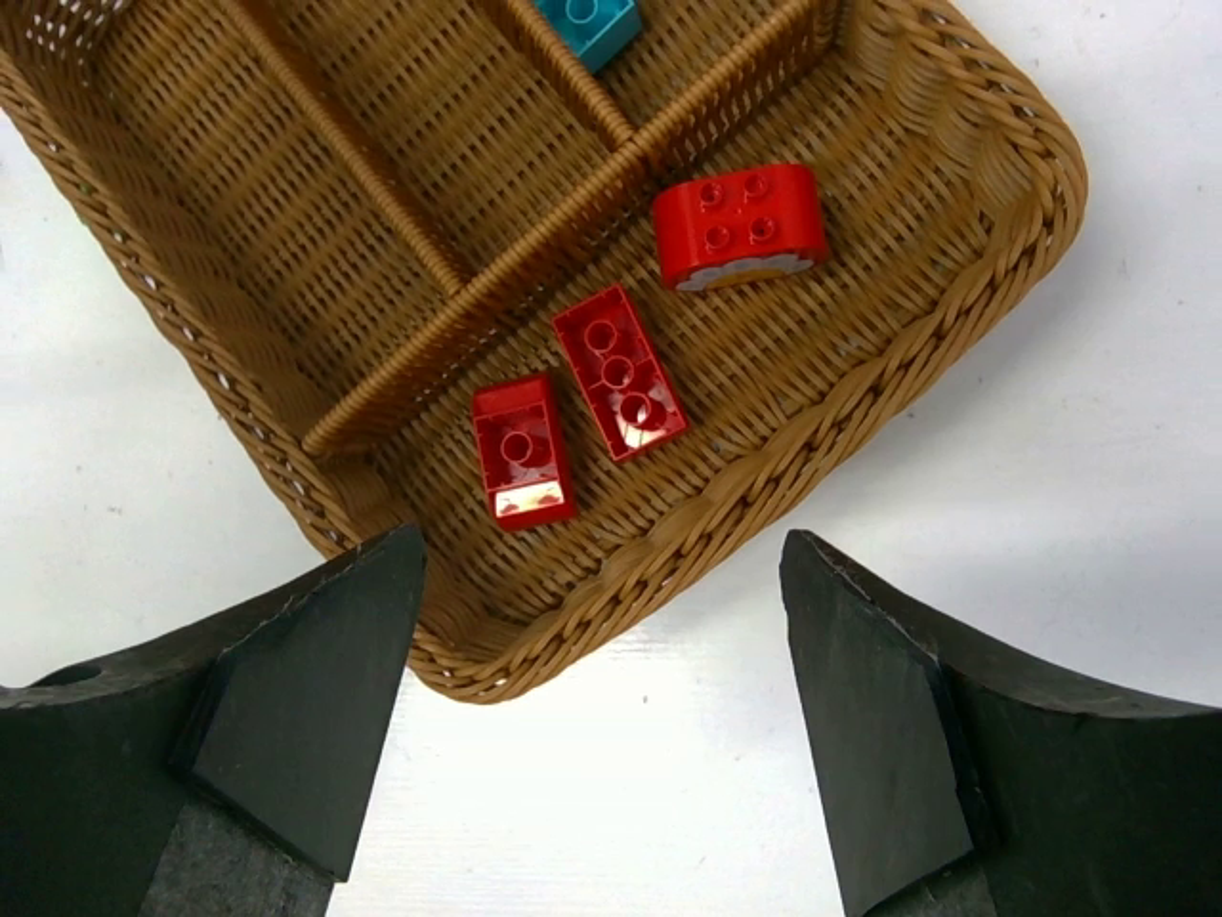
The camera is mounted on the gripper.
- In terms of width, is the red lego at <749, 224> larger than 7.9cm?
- No.
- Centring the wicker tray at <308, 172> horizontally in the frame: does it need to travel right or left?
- Right.
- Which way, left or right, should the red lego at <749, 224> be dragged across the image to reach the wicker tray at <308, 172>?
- Left.
